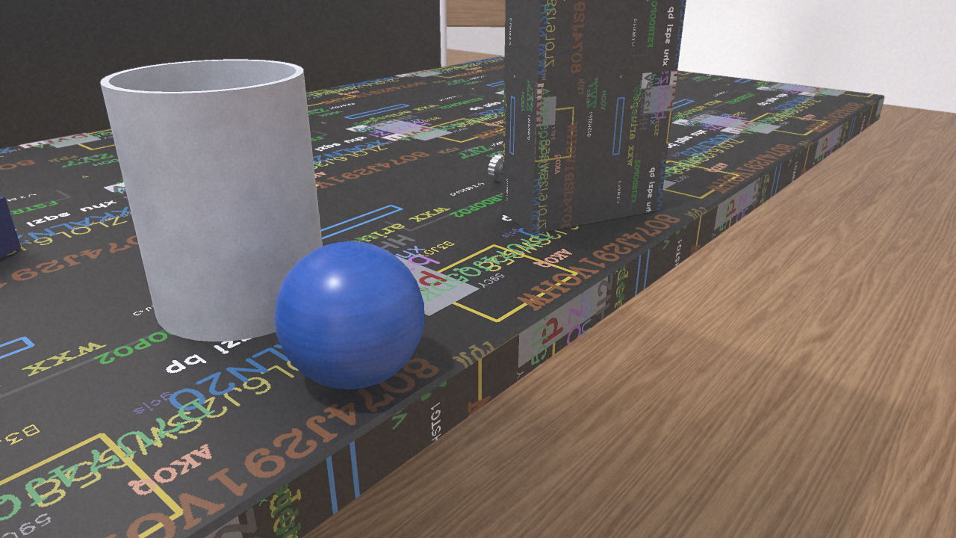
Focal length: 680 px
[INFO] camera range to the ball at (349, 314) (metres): 0.235
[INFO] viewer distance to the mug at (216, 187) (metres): 0.269
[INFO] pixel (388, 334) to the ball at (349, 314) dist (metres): 0.016
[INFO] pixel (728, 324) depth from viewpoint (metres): 1.761
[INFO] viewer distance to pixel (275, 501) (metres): 0.221
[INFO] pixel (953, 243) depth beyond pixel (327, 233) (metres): 1.821
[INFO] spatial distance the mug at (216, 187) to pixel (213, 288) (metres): 0.045
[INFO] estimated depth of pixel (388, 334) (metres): 0.241
